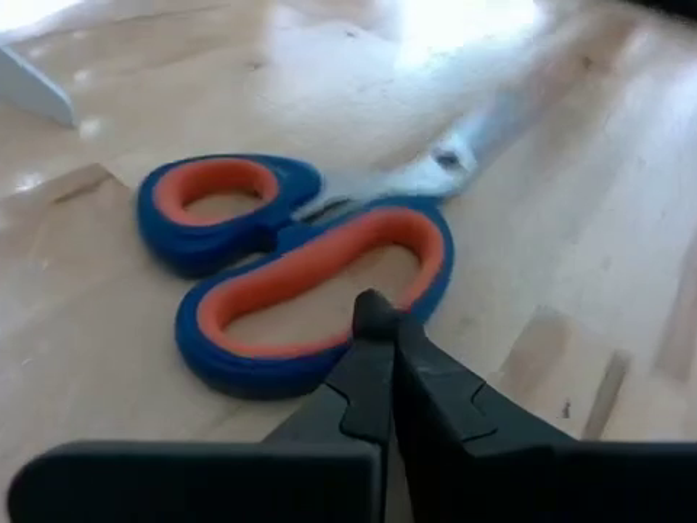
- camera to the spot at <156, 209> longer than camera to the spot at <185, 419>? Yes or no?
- yes
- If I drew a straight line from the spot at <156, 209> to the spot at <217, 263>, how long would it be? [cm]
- 2.6 cm
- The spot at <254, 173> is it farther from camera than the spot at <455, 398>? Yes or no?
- yes
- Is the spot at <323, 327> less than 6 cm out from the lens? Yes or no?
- no
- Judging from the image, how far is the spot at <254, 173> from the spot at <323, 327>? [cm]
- 6.4 cm
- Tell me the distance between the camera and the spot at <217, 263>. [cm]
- 14.6 cm
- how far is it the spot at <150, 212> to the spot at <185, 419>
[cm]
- 6.6 cm
